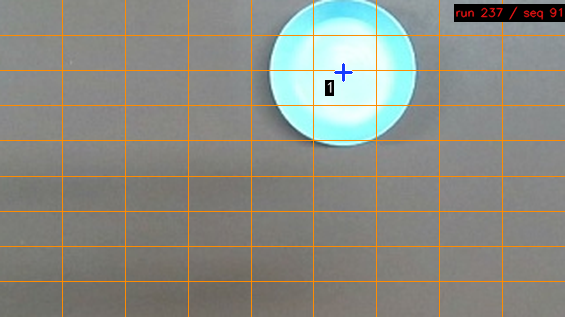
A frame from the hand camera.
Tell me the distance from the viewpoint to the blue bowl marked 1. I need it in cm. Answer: around 59.2 centimetres
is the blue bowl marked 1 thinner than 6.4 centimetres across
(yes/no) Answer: no
